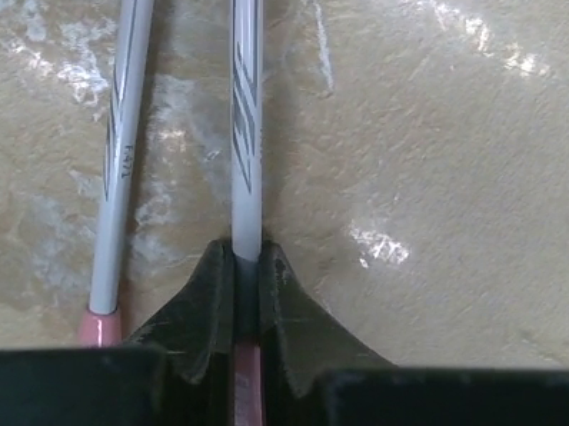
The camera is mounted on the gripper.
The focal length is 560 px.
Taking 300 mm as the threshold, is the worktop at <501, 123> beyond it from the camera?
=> No
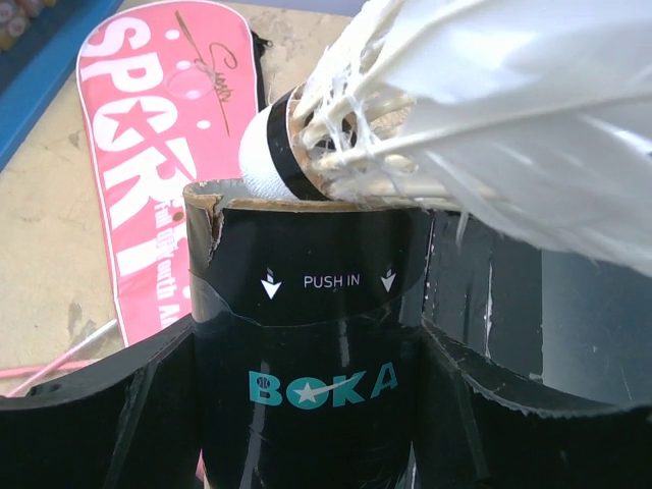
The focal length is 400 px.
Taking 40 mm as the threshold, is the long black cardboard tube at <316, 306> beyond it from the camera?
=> Yes
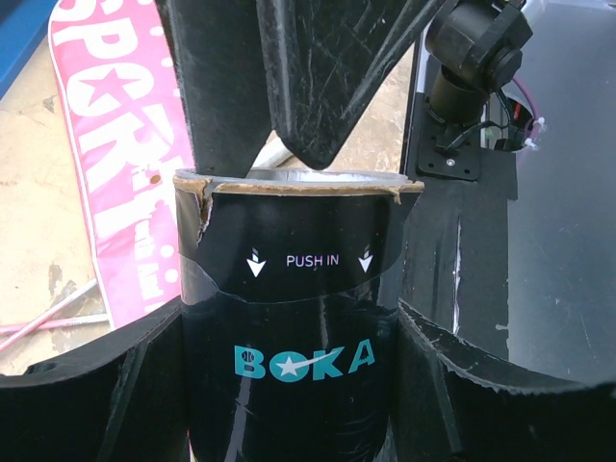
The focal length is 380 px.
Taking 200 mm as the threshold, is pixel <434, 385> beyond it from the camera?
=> No
